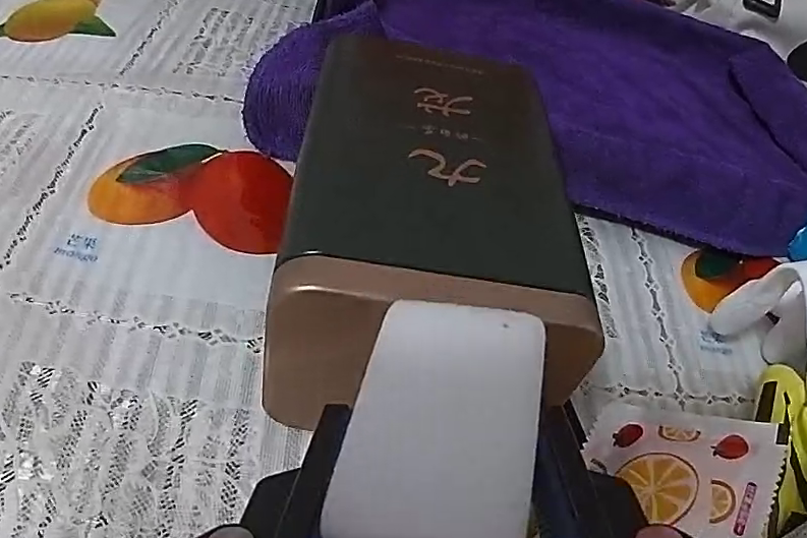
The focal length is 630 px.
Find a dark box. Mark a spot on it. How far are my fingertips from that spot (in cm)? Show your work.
Where the fingertips would meet: at (441, 428), depth ≈ 13.1 cm
Dark box: at (433, 180), depth ≈ 16.2 cm
Ahead = object depth − fingertip depth = 16.2 − 13.1 = 3.1 cm
Right of the fingertips ≈ -0.2 cm
Down from the fingertips ≈ -5.7 cm
Total distance = √(ahead² + right² + down²) = √(3.1² + (-0.2)² + (-5.7)²) = 6.5 cm
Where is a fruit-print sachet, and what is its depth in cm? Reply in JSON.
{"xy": [677, 475], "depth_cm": 16.0}
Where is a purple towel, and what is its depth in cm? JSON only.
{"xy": [606, 109], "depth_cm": 34.3}
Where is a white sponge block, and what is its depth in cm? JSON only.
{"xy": [443, 434], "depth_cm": 9.3}
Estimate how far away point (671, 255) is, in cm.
26.9
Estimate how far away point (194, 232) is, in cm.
21.0
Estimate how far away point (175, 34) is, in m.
0.295
